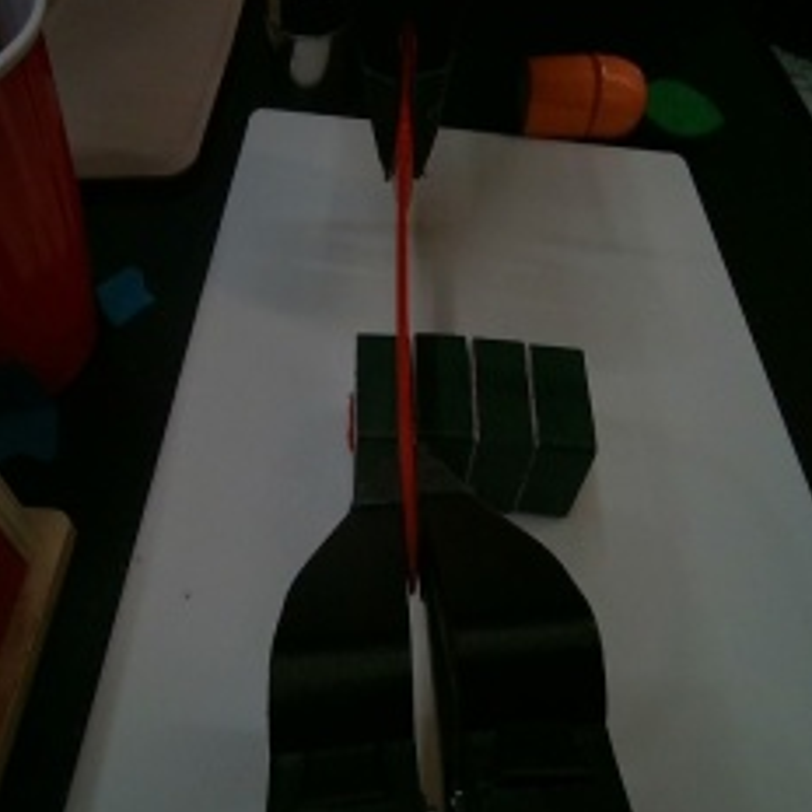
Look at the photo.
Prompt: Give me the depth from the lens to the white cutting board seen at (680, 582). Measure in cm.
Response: 20.3 centimetres.

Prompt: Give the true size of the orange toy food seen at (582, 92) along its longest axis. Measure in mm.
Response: 77 millimetres.

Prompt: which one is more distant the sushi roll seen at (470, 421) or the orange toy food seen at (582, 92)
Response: The orange toy food.

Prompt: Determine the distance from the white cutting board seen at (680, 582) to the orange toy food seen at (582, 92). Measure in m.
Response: 0.235 metres.

